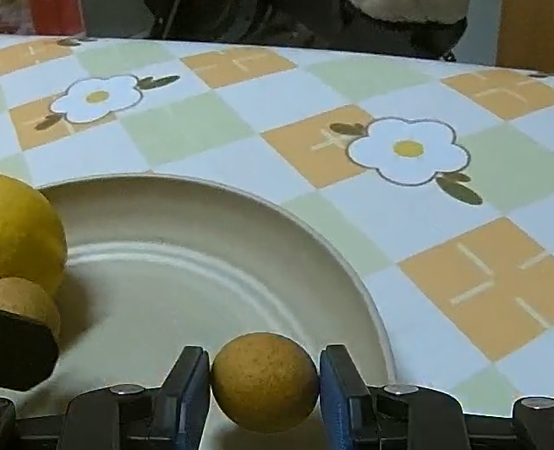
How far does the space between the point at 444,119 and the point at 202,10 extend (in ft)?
3.44

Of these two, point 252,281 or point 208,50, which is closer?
point 252,281

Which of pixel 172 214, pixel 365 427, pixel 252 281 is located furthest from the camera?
pixel 172 214

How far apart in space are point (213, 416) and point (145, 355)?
0.03 meters

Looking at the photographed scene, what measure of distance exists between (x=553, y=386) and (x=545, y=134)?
14.9 cm

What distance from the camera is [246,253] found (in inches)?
8.50

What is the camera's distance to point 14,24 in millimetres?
1032

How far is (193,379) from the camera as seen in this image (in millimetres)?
123

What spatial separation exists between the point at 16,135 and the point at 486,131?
247 millimetres

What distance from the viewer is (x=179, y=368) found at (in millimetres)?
127

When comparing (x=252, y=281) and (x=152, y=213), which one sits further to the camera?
(x=152, y=213)

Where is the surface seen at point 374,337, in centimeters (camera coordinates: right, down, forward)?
(2.7, 3.1, 17.1)

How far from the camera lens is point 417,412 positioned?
0.10m

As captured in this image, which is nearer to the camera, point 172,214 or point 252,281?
point 252,281

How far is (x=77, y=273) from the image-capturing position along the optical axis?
22.7cm

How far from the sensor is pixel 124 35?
1.53 m

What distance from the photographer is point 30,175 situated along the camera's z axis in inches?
11.55

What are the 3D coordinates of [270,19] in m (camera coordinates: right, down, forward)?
(-0.013, -0.410, 1.220)

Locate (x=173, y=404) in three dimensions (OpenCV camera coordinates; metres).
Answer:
(-0.018, 0.032, 0.107)

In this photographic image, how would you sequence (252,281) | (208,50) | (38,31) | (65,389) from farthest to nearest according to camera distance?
(38,31) > (208,50) > (252,281) > (65,389)

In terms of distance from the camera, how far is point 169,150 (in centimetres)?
29.8

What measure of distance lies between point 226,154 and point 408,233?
0.319 feet

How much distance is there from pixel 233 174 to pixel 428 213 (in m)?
0.09
